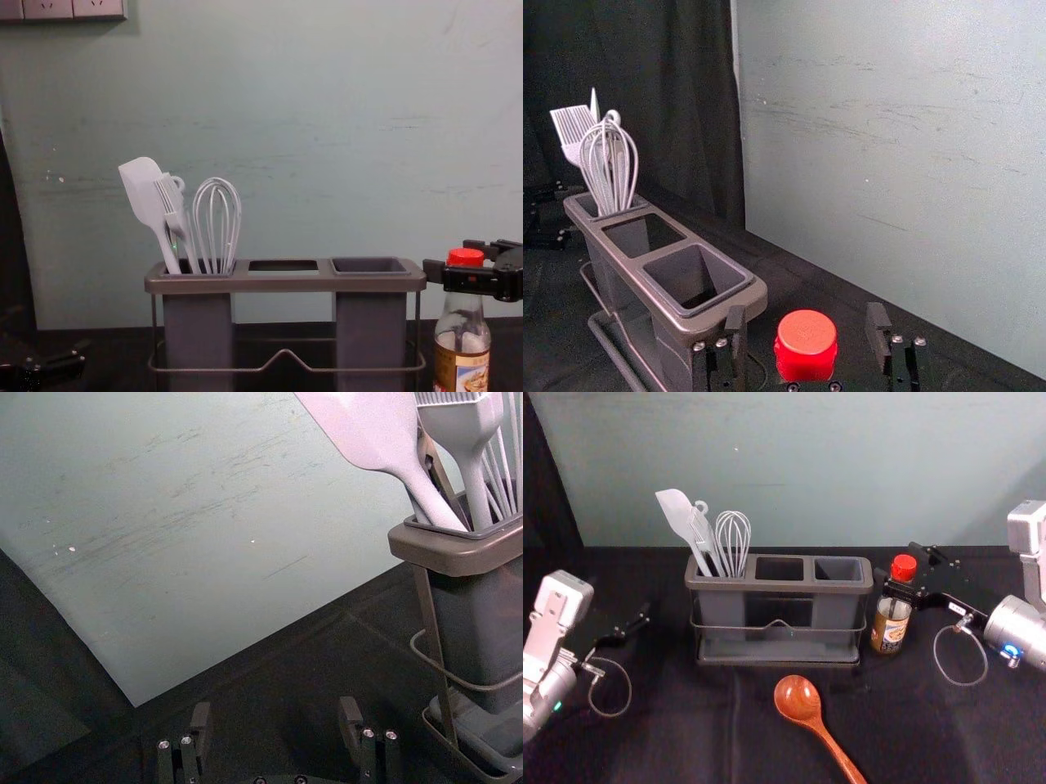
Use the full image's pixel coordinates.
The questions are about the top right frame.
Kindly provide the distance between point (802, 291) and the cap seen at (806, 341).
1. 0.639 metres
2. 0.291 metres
2.
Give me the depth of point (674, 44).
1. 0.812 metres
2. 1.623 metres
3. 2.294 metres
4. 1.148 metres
1.
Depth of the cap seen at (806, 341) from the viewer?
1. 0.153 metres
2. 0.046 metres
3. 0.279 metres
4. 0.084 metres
1.
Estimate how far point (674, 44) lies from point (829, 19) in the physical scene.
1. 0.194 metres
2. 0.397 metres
2.
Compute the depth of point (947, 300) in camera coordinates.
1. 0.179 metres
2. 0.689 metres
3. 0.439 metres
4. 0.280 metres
2.
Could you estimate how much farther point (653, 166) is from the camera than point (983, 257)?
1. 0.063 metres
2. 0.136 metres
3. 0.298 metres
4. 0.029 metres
3.
